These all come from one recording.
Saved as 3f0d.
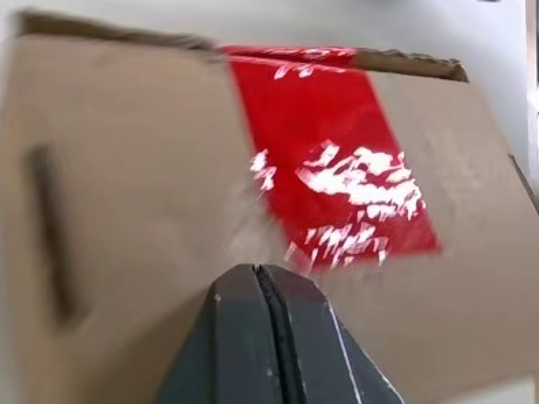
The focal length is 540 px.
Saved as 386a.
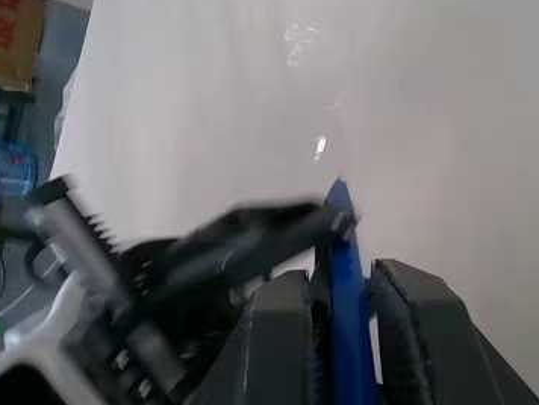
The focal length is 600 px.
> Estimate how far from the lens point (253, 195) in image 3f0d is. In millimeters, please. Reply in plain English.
It's 112 millimetres away.
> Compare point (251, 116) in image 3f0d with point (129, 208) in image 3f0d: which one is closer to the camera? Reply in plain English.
Point (129, 208) in image 3f0d, it seems.
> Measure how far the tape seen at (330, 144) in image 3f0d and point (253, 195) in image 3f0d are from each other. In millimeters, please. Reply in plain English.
approx 27 millimetres
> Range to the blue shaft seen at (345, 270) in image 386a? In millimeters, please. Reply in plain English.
About 98 millimetres.
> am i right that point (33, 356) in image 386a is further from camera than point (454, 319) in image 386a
yes
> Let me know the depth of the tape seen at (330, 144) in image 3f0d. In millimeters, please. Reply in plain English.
About 129 millimetres from the camera.
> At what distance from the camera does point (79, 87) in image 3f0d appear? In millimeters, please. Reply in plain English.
Looks like 105 millimetres.
